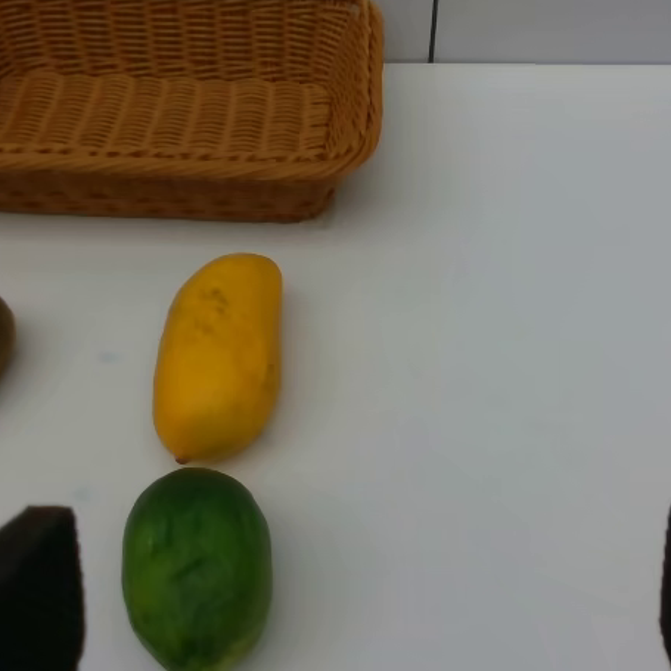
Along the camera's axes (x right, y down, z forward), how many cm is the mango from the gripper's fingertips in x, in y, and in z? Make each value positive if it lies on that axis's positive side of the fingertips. [-6.2, -1.7, 28.6]
